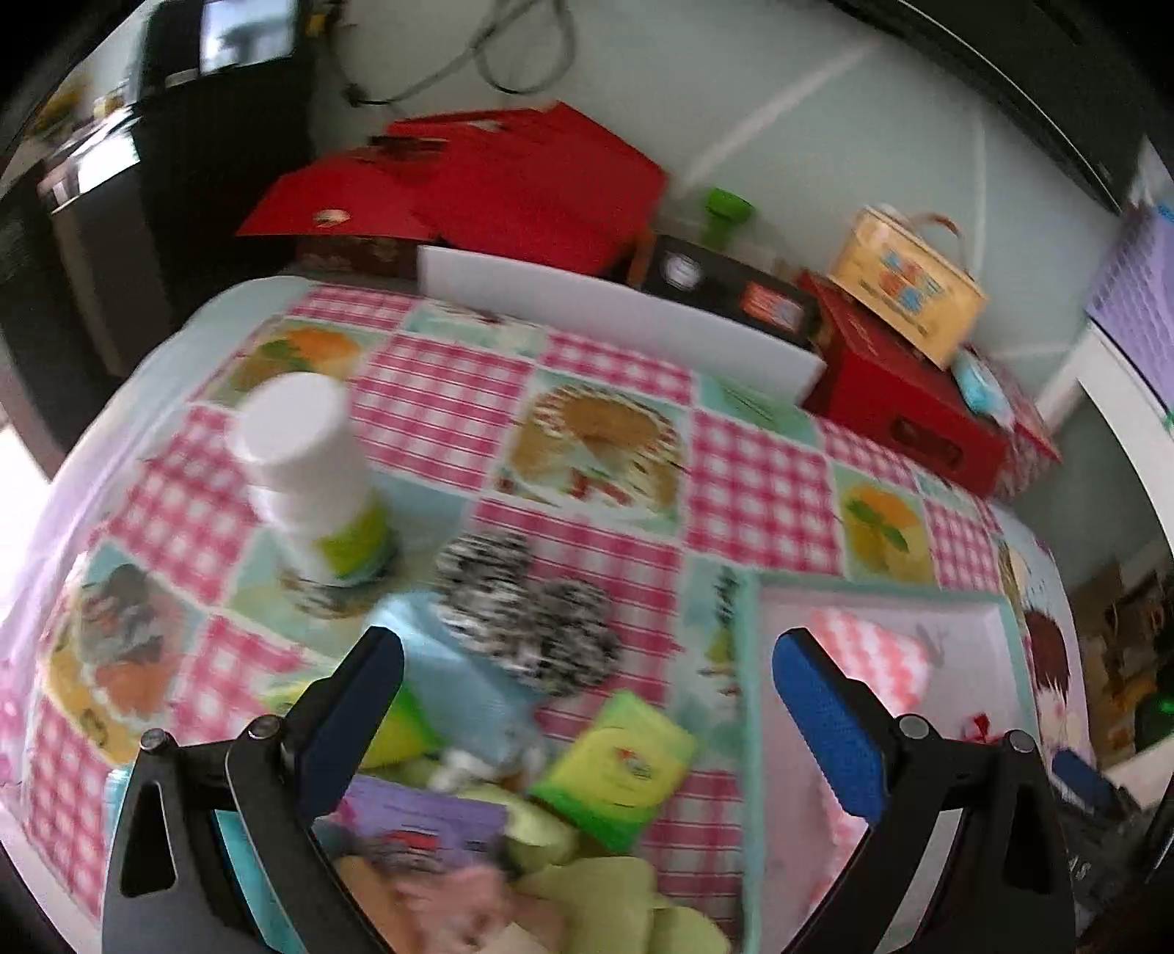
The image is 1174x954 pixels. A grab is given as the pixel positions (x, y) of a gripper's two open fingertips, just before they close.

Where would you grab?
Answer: [[236, 511], [381, 432]]

